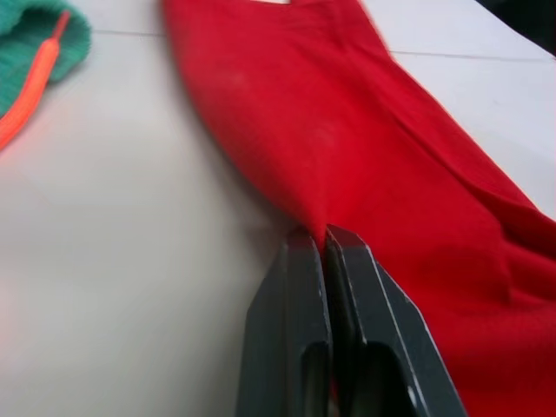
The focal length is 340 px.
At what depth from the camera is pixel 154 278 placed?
0.305ft

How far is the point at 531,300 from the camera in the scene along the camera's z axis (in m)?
0.106

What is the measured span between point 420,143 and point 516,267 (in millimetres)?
65

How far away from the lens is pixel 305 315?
5.9cm

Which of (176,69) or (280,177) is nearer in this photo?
(280,177)

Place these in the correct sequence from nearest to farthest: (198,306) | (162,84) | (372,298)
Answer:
1. (372,298)
2. (198,306)
3. (162,84)

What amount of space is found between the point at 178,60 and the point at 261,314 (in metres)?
0.128

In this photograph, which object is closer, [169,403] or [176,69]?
[169,403]

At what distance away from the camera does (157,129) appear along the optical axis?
0.416 feet

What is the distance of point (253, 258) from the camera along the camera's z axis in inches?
4.01

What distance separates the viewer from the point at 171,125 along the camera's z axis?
12.9 cm

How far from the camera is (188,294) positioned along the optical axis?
0.092 metres

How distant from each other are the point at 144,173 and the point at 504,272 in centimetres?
12.2

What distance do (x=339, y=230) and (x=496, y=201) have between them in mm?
93

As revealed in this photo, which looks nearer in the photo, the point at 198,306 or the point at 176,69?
the point at 198,306

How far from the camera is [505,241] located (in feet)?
0.413

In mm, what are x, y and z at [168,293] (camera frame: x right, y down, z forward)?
(-29, 22, 91)

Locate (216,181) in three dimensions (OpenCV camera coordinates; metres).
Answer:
(-0.020, -0.009, 0.116)

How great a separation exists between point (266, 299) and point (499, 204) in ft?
0.393

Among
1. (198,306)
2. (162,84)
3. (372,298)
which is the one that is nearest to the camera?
(372,298)

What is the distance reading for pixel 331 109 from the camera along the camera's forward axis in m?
0.153

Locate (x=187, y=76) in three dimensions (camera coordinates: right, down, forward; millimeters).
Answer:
(-37, -56, 143)
